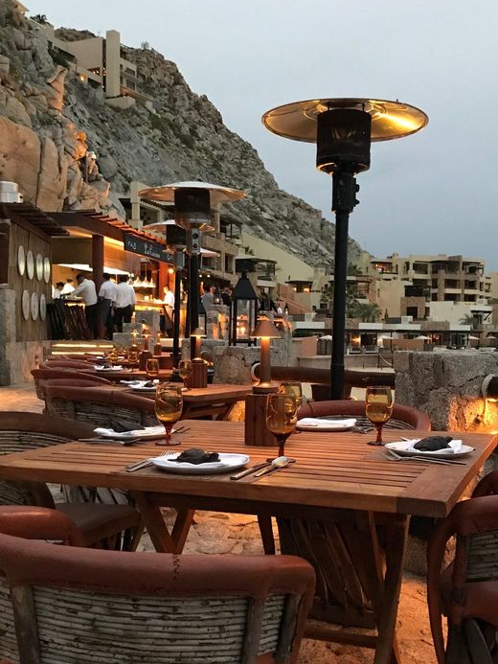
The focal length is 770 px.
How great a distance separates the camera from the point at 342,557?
2.78 metres

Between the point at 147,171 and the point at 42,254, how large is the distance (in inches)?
1796

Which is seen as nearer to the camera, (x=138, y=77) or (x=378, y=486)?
(x=378, y=486)

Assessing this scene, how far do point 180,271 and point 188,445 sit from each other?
20.7ft

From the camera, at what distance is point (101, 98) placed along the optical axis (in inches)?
2556

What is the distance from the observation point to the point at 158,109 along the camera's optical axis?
78.4 metres

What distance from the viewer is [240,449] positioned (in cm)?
256

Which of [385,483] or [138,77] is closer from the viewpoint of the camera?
[385,483]

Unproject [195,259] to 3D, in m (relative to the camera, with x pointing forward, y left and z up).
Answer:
(6.89, 0.47, 0.65)

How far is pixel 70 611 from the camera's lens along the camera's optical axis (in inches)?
49.9

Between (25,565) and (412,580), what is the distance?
9.33ft

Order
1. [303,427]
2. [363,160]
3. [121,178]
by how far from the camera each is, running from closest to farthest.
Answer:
[303,427], [363,160], [121,178]

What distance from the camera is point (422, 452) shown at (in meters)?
2.38

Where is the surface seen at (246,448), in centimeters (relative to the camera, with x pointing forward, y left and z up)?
(257, 1, -40)

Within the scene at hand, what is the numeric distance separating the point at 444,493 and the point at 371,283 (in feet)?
207

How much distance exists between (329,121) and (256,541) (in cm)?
236

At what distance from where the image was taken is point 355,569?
9.34 ft

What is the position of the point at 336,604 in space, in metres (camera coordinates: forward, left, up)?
(2.94, -0.34, -1.07)

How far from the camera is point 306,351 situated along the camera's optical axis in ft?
77.5

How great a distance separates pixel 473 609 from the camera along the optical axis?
2.00 m

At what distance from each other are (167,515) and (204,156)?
7702cm

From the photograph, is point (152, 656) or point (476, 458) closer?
point (152, 656)

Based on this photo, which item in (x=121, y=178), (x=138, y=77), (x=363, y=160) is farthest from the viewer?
(x=138, y=77)
